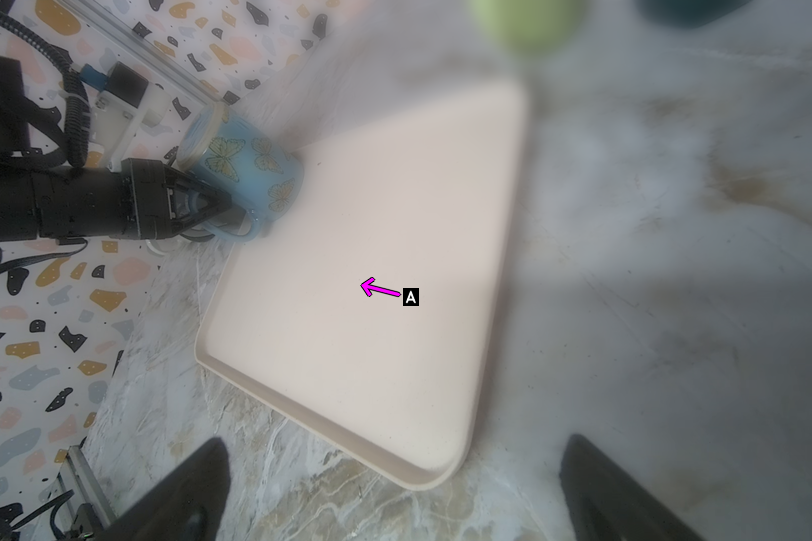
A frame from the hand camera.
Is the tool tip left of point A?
No

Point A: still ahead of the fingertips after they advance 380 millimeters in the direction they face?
No

